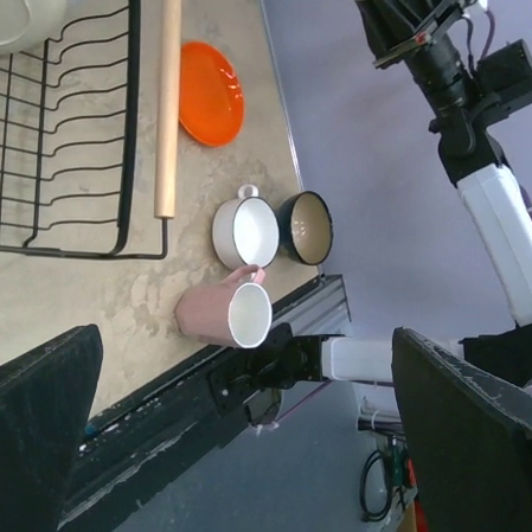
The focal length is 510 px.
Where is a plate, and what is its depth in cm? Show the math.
Position in the image: (212, 102)
Edge pixels: (211, 46), (211, 145)
Size in the image = 145 - 46 = 99 px
Actual size ~ 14.9 cm
Distance = focal length * actual size / size in the image = 510 * 14.9 / 99 = 76.8 cm
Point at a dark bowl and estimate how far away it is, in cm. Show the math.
Position in the image: (302, 215)
Edge pixels: (301, 193), (311, 264)
Size in the image = sqrt((311 - 301)**2 + (264 - 193)**2) = 72 px
Actual size ~ 11.8 cm
Distance = focal length * actual size / size in the image = 510 * 11.8 / 72 = 83.6 cm
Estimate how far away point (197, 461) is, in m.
0.70
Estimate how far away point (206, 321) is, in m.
0.65
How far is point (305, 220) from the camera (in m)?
0.84
